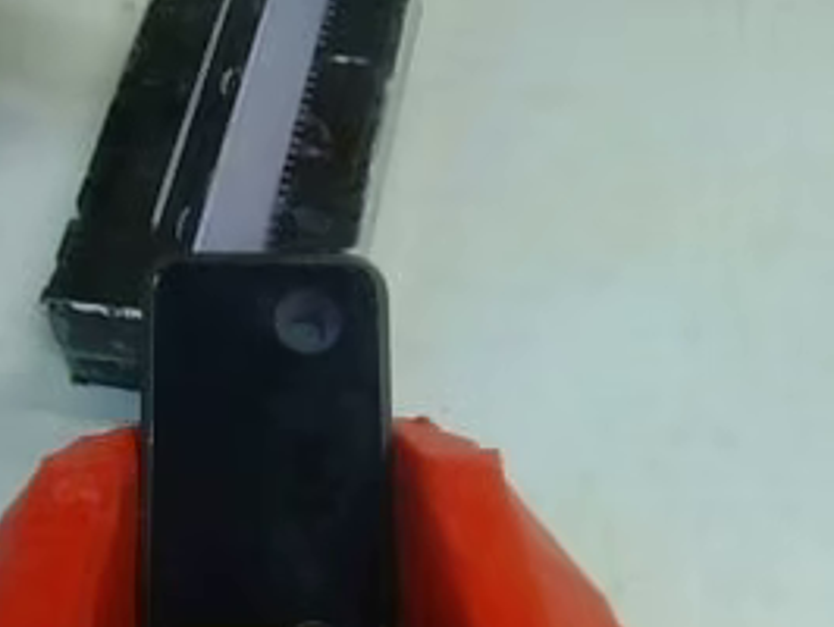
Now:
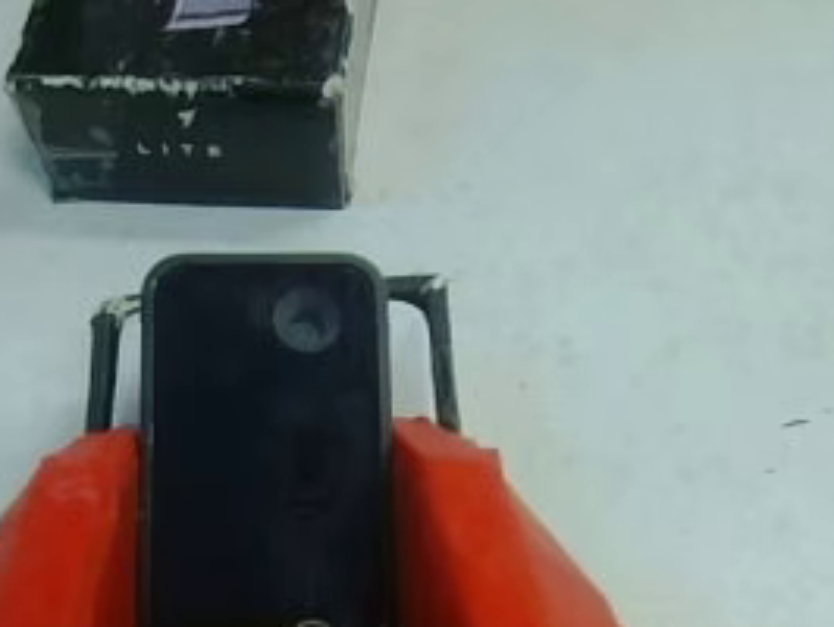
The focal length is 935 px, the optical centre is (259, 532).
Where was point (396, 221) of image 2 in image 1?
hidden
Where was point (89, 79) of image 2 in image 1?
[114, 309]
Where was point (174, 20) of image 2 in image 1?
[193, 254]
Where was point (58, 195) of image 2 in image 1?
[77, 380]
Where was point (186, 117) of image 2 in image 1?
hidden
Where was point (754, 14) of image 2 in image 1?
[702, 268]
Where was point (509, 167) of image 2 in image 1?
[477, 397]
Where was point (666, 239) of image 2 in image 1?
[605, 482]
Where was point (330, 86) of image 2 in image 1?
hidden
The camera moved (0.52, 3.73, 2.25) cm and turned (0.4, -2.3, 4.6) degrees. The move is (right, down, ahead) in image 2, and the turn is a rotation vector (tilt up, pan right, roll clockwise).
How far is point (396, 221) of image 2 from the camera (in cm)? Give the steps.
Same point in image 1: hidden, so can't triangulate
Estimated depth ≈ 17.4 cm
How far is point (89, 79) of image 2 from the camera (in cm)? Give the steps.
Same point in image 1: (114, 309)
Lens distortion: small
With the camera's turn undone = (114, 309) rotated by (-0.4, 2.3, -4.6) degrees = (135, 328)
Parallax in y = 328 − 79 = 249 px
Pixels from centre = 328 − 532 = -204 px
Depth = (focal length × move down − pixels from centre × move ahead) ÷ parallax = (935 × 3.73 − (-204) × 2.25) ÷ 249 = (3487.55 − (-459)) ÷ 249 = 3946.55 ÷ 249 = 15.8 cm
